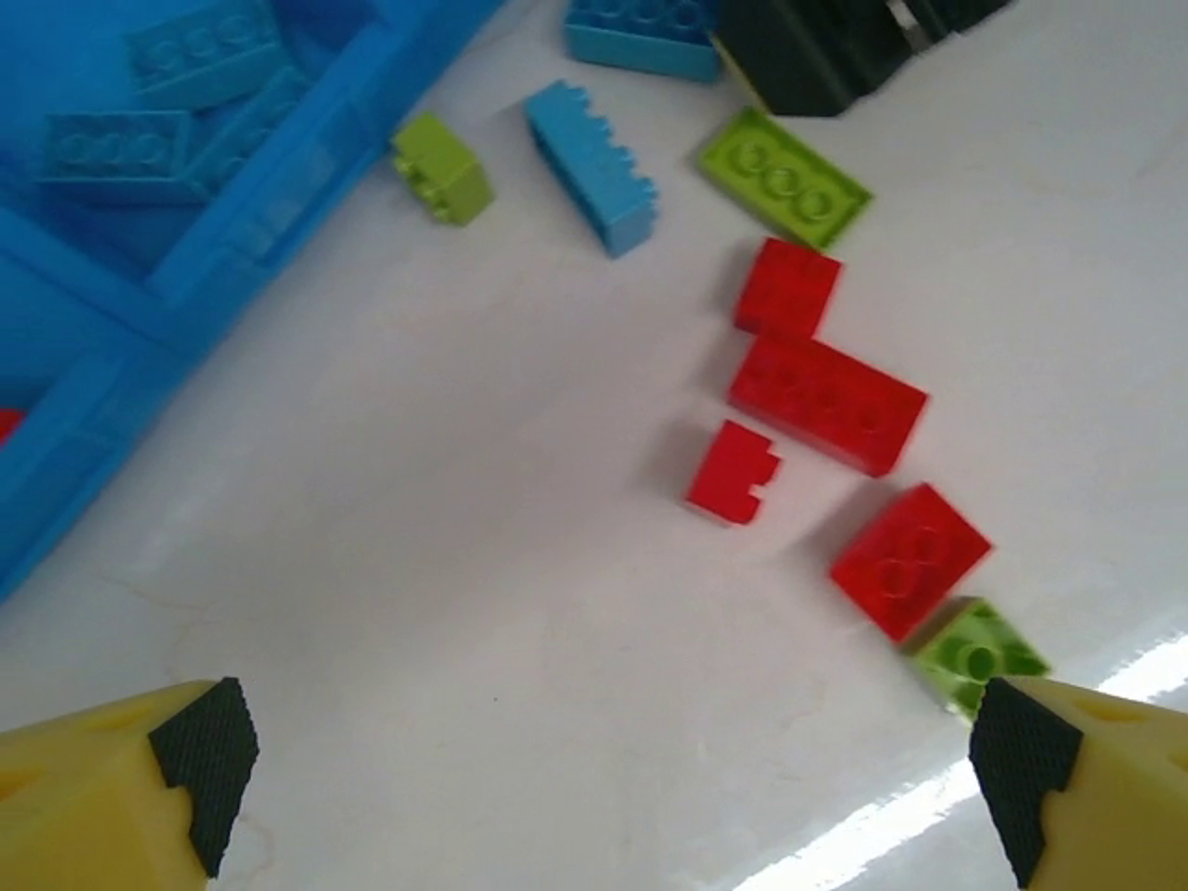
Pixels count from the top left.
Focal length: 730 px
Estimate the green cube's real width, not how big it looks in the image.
2.7 cm.
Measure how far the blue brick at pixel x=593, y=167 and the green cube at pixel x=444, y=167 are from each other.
5.7 cm.
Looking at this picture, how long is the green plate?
6.3 cm.
